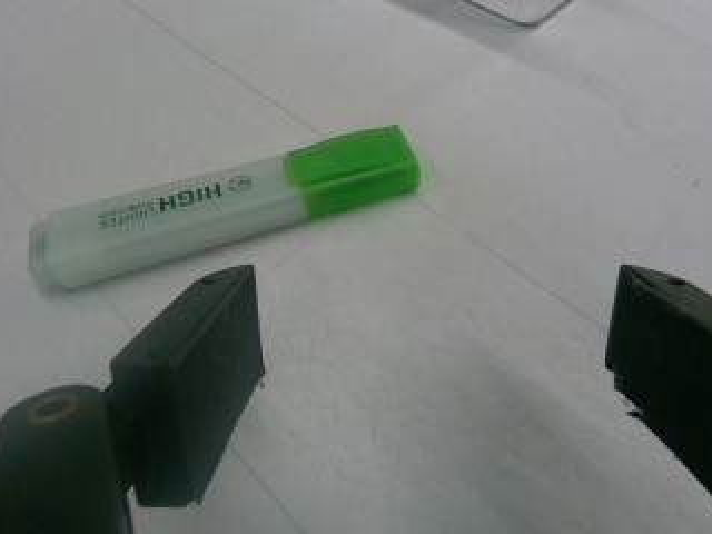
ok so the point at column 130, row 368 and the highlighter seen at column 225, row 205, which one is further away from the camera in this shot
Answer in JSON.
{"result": "highlighter seen at column 225, row 205"}

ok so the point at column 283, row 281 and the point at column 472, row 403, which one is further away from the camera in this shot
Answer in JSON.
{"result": "point at column 283, row 281"}

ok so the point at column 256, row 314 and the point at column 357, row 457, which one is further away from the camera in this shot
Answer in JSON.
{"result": "point at column 357, row 457"}

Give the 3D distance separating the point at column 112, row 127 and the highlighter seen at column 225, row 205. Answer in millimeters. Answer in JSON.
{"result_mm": 82}

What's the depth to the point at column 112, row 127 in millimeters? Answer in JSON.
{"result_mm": 200}

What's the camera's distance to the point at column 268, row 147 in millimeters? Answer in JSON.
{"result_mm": 187}

